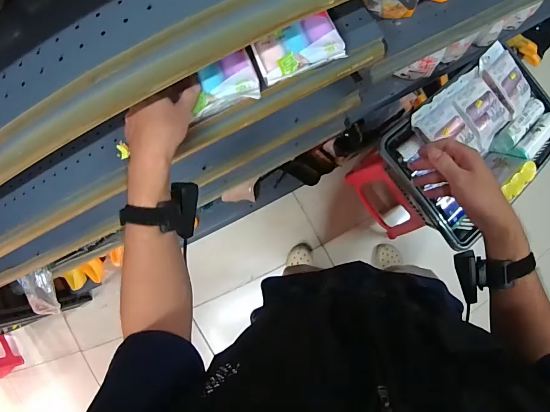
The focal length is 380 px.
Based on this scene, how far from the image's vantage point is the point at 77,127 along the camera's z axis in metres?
0.31

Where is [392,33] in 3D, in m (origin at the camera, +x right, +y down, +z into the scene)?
(0.240, -0.343, 0.688)

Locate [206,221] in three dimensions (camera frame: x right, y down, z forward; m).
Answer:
(-0.254, 0.063, 1.410)

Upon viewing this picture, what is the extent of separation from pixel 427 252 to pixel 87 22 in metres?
1.43

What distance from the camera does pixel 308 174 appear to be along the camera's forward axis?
4.465 ft

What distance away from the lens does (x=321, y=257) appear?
1487 millimetres

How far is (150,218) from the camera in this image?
41.9cm

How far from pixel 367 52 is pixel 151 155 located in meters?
0.35

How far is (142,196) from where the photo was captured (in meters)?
0.41

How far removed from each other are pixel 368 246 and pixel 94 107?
134.1cm

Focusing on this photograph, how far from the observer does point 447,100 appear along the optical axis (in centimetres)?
81.3

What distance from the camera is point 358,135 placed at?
125.6 centimetres

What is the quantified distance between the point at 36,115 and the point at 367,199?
1.27m

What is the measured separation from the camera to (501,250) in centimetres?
41.1

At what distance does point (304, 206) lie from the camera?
152.9 cm

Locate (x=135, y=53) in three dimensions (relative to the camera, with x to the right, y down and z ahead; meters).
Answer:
(-0.116, -0.119, 0.279)
